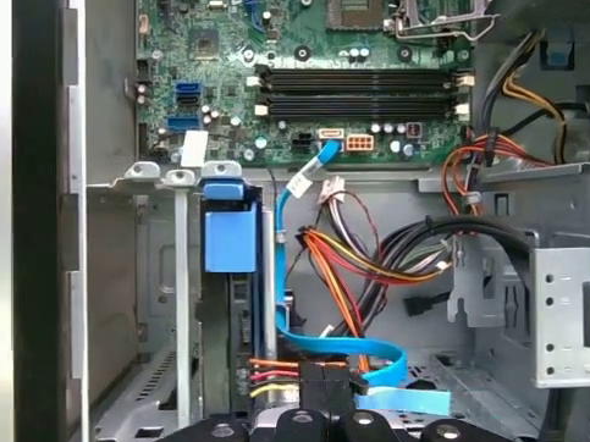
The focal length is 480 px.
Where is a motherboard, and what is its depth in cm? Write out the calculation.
Pixel: (303, 23)
Endpoints: (137, 34), (475, 34)
Size in the image = 475 − 137 = 338 px
Physical size ≈ 24.4 cm
Depth = focal length × physical size / size in the image = 480 × 24.4 / 338 = 34.7 cm
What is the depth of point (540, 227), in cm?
26.6
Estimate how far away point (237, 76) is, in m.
0.35
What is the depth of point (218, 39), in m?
0.35
